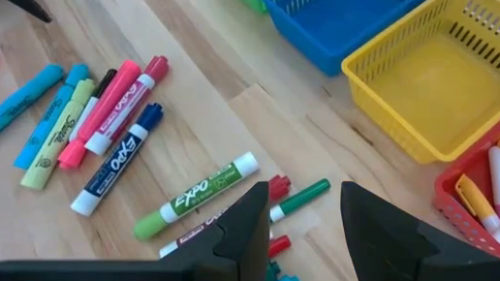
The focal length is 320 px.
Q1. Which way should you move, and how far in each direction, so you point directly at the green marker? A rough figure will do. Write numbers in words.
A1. Left eight centimetres, down nine centimetres

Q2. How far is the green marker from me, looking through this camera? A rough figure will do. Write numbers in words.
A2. Twenty-seven centimetres

